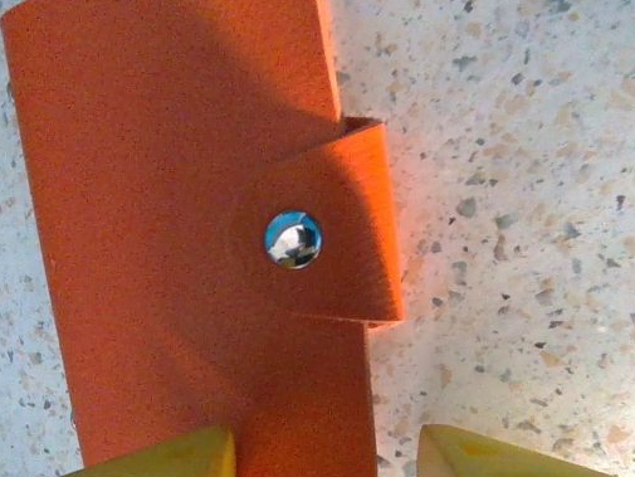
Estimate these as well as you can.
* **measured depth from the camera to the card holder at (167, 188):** 9.4 cm
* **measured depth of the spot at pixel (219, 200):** 8.9 cm
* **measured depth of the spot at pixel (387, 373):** 10.1 cm
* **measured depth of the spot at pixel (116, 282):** 10.2 cm
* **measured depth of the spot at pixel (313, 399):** 8.9 cm
